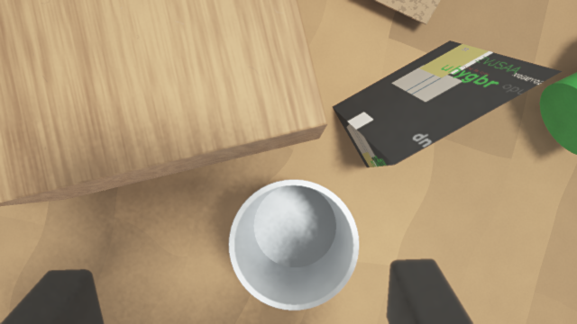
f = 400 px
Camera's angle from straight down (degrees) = 2
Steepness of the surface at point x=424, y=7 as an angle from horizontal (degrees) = 38
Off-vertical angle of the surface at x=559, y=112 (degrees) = 0
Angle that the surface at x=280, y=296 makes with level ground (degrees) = 89
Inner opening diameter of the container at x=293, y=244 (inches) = 1.4
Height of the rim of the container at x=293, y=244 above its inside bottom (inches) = 1.7
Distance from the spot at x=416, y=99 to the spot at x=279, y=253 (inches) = 3.2
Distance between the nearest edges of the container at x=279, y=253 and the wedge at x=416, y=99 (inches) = 0.8
